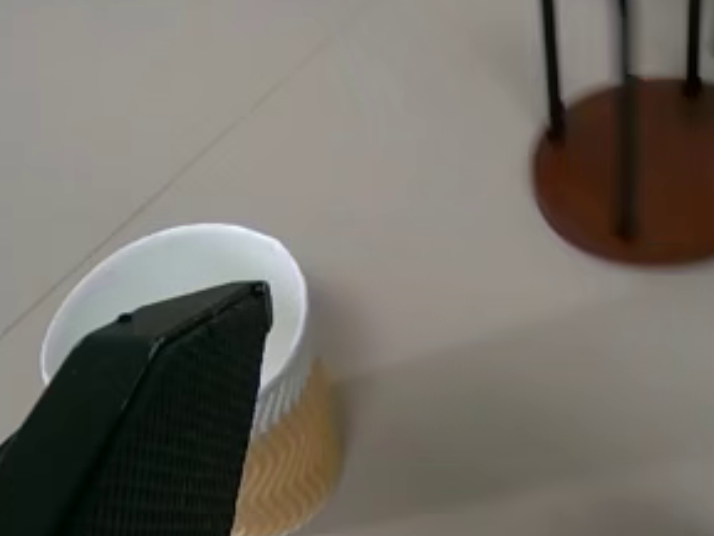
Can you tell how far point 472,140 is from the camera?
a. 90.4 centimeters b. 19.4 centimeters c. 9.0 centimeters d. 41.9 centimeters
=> d
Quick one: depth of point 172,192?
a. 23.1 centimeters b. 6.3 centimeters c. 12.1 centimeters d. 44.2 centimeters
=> d
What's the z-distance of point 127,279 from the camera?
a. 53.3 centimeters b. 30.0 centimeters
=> b
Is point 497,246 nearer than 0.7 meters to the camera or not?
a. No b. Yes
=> b
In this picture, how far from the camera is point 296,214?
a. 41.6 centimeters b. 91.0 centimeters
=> a
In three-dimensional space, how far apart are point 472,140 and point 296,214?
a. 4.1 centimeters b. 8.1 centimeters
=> b
